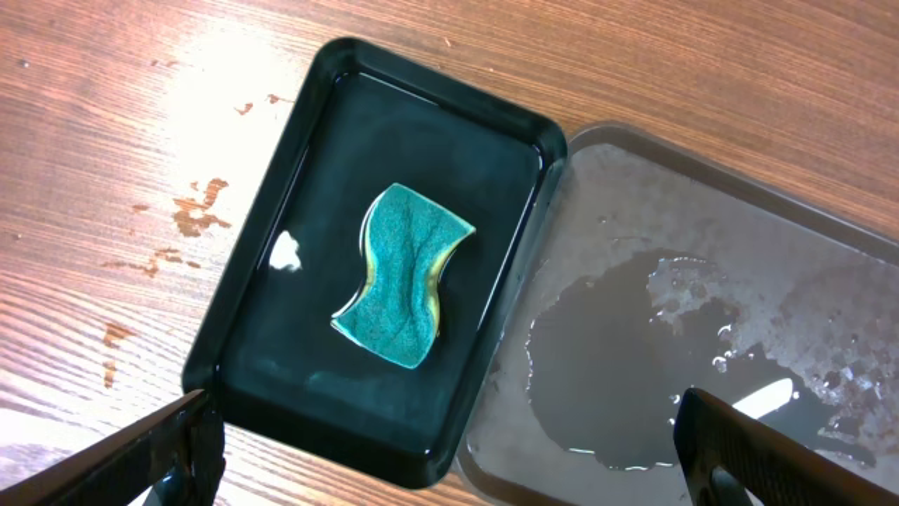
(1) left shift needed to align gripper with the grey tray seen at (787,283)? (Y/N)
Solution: N
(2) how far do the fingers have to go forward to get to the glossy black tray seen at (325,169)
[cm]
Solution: around 25.9 centimeters
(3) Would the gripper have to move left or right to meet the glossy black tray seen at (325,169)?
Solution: left
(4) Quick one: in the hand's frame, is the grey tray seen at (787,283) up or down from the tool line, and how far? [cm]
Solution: 10.9 centimeters down
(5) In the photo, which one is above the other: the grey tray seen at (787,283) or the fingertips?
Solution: the grey tray seen at (787,283)
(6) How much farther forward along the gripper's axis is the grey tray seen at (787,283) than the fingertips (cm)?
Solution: around 24.7 centimeters
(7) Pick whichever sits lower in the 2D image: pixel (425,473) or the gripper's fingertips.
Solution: pixel (425,473)
